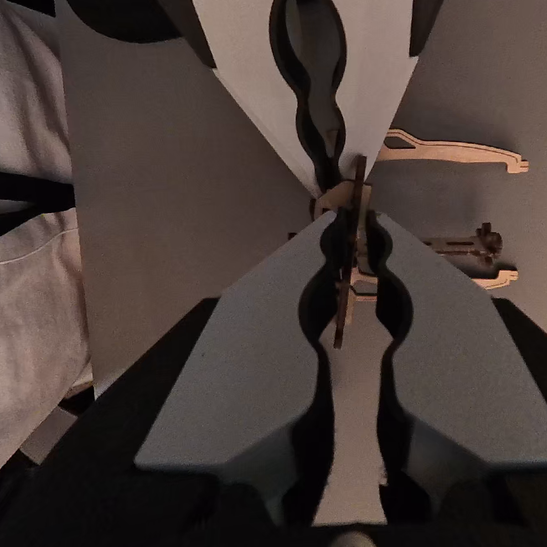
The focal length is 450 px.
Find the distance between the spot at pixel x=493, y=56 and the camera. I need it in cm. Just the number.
16.0

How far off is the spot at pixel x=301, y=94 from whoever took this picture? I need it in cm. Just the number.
13.5

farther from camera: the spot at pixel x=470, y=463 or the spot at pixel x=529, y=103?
spot at pixel x=529, y=103

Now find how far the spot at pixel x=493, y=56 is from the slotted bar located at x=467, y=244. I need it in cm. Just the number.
7.7

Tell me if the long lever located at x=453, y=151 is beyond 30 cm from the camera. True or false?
false

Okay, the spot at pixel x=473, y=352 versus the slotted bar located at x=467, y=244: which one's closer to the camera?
spot at pixel x=473, y=352

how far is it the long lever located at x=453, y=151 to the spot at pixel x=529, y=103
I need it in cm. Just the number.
3.5

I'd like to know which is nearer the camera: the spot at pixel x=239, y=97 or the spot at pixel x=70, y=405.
spot at pixel x=239, y=97

